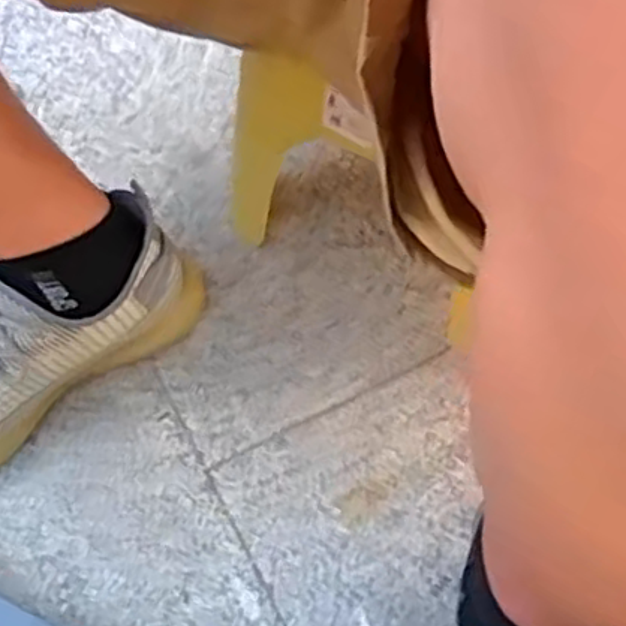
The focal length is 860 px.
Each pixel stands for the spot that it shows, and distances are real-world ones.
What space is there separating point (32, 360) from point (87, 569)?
0.153m

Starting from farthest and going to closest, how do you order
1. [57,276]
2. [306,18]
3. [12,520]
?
[12,520], [57,276], [306,18]

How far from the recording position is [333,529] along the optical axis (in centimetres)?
61.0

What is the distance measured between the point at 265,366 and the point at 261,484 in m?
0.099

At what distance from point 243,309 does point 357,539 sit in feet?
0.708

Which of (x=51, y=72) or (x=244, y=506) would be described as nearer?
(x=244, y=506)

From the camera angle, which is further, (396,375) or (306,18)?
(396,375)

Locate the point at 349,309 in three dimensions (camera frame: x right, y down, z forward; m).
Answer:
(0.030, -0.003, 0.702)

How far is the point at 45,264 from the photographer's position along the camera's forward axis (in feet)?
1.843

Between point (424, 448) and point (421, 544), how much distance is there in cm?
7.2

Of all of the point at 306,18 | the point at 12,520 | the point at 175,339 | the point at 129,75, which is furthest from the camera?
the point at 129,75

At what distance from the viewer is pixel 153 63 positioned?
863mm

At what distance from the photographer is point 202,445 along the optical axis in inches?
25.51

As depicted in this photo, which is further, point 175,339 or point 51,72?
point 51,72

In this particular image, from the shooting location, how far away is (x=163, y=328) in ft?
2.201

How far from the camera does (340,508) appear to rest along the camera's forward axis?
0.617 m

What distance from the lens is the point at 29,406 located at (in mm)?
626

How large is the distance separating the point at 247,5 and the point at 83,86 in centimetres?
45.8

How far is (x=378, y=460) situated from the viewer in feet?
2.080

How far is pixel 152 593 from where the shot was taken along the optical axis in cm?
59.2

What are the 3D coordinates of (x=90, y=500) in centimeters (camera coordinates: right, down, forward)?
(-16.3, 13.8, 63.0)

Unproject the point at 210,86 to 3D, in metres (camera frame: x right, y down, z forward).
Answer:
(-0.099, -0.218, 0.842)

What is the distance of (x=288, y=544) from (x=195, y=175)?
35.0 cm
